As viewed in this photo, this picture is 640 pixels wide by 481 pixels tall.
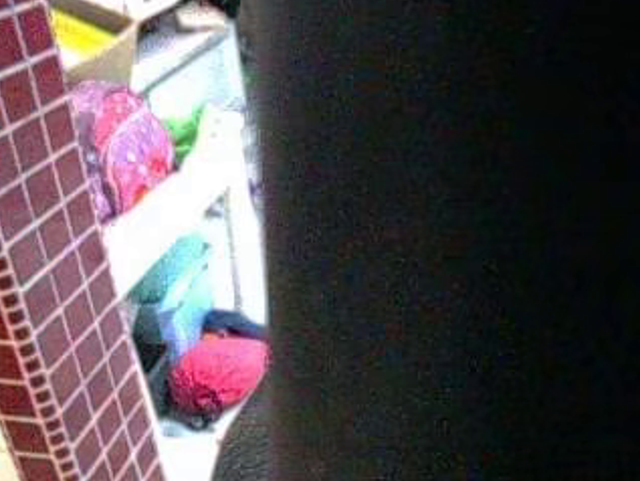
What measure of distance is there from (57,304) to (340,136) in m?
0.83

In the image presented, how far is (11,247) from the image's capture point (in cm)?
77.7

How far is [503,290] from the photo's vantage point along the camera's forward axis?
0.206ft

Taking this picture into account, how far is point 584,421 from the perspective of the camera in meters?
0.06

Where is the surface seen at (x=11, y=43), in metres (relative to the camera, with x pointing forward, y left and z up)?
(0.762, 0.277, 0.178)

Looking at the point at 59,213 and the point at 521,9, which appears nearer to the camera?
the point at 521,9

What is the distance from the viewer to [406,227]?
6.2cm

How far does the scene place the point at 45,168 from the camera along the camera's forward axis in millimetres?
821

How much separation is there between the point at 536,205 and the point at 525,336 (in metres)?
0.01

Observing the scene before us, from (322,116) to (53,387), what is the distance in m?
0.84

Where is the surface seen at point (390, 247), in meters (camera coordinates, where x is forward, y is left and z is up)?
(0.063, -0.006, -0.001)

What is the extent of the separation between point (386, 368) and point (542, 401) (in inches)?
0.50

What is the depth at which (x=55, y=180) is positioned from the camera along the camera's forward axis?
0.84m

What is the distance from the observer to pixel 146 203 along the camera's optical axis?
3.580 ft

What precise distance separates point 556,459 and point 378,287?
0.79 inches

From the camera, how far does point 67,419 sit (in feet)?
2.87

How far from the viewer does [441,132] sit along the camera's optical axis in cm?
6.0

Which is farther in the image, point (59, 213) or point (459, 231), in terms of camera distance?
point (59, 213)

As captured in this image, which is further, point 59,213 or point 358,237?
point 59,213

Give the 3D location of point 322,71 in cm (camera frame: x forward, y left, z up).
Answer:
(6.2, 0.0, 1.3)

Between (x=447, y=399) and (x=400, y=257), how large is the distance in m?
0.01
